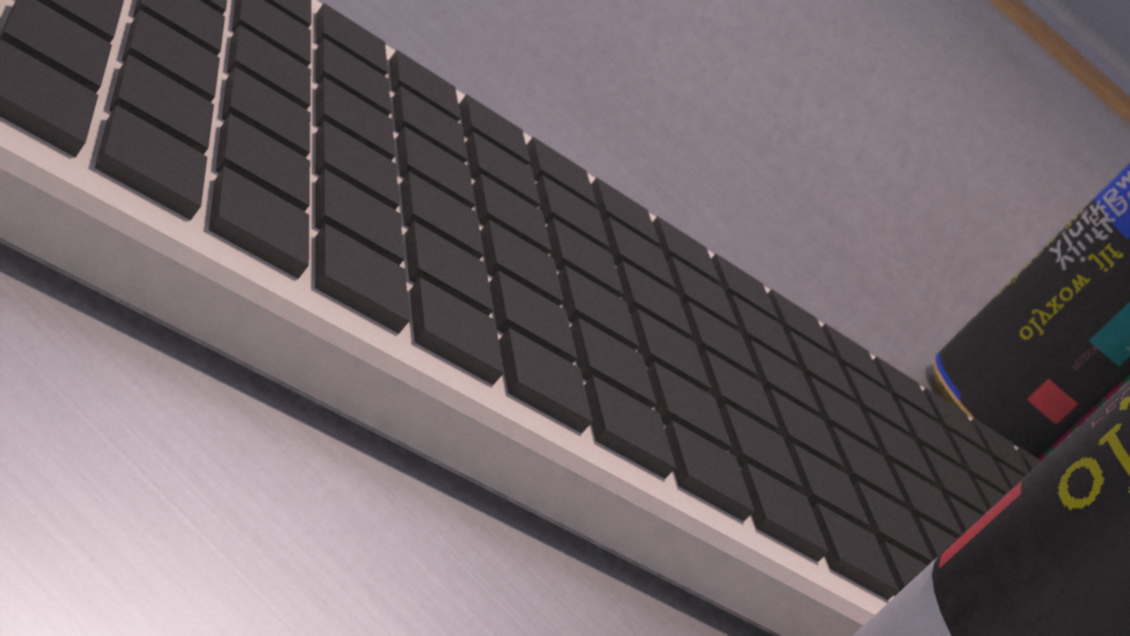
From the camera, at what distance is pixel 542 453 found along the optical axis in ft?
0.841

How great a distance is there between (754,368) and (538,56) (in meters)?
0.171

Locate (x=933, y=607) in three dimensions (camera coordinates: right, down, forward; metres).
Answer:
(0.057, 0.045, 0.242)

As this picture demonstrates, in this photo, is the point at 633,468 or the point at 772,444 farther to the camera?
the point at 772,444

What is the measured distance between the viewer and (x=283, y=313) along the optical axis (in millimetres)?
235

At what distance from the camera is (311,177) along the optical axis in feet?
0.895

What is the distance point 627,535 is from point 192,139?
0.323 feet

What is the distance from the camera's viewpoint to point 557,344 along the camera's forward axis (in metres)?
0.281

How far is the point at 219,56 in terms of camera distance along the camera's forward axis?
0.938 feet

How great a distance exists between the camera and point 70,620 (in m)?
0.178

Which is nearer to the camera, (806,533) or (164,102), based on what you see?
(164,102)

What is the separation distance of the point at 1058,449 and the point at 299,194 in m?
0.129

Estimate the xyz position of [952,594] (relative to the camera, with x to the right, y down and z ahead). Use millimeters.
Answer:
(60, 42, 239)

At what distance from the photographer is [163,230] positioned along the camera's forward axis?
22.7 cm

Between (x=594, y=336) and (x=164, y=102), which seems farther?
(x=594, y=336)

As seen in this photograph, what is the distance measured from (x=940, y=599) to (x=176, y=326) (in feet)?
0.408

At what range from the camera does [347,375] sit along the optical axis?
0.795 ft

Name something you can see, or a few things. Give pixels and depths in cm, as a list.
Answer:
- keyboard [477, 301]: 27.2 cm
